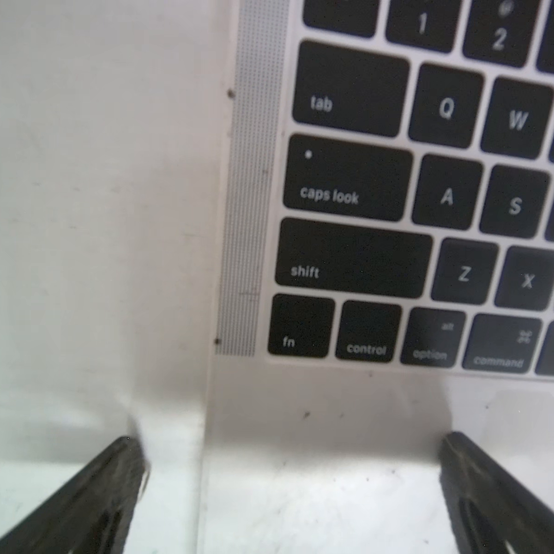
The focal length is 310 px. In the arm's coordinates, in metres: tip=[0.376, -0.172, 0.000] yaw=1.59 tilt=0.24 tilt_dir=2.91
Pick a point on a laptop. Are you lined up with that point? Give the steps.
Laptop: at (479, 252)
Where the gripper would land: (292, 449)
Gap right in the picture ≈ 0.051 m
Gap up in the picture ≈ 0.056 m
Picture right, in the arm's axes = (cos(yaw), sin(yaw)) = (cos(1.59), sin(1.59)) = (-0.019, 1.000)
Picture up, in the arm's axes = (-sin(yaw), cos(yaw)) = (-1.000, -0.019)
Move = gap right × picture right + gap up × picture up = 0.051 × (-0.019, 1.000) + 0.056 × (-1.000, -0.019) = (-0.057, 0.050) m
Target = tip + move = (0.376, -0.172) + (-0.057, 0.050) = (0.319, -0.122) m
Distance to move = √((-0.057)² + 0.050²) = 0.076 m
Lined up (within 0.02 m)? 0.076 ≥ 0.02, so no
